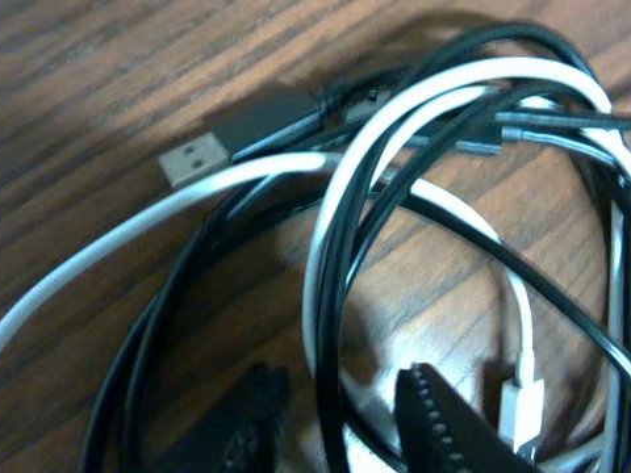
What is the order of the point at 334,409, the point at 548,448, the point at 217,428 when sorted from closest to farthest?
the point at 217,428, the point at 334,409, the point at 548,448

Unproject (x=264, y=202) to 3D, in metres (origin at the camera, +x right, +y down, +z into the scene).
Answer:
(-0.011, -0.008, 0.099)

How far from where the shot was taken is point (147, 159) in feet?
0.310

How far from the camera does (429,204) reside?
10.3cm

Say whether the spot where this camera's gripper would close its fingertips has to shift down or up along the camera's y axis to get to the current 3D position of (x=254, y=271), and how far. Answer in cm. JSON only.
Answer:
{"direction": "up", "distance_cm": 2.6}

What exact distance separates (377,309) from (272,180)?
4.1cm

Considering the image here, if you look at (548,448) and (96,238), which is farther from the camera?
(548,448)

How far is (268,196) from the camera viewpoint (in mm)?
100

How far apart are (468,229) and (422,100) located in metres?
0.036

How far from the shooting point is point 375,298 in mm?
106

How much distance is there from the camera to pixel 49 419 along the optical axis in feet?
0.291

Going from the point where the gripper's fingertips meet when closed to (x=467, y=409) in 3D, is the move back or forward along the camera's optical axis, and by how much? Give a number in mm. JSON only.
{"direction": "back", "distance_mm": 25}

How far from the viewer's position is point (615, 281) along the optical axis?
0.404 ft

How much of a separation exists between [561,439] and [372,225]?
92mm

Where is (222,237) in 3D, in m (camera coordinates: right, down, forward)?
(-0.020, 0.000, 0.096)

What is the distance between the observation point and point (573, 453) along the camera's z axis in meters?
0.119

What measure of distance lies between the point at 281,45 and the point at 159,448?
3.74 inches

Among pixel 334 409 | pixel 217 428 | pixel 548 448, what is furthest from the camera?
pixel 548 448

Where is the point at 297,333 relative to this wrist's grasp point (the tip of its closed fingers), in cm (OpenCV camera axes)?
(-0.9, -1.1, 0.6)

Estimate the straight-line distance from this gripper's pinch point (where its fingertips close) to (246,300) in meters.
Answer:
0.028

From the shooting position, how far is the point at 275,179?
0.096m

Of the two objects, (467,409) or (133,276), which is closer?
(467,409)

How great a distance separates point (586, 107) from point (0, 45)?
13.6 centimetres

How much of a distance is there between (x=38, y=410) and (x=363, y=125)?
89 millimetres

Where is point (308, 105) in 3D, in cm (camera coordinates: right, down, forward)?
(-0.2, -3.0, 9.7)

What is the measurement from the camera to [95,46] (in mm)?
93

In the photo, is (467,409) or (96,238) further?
(96,238)
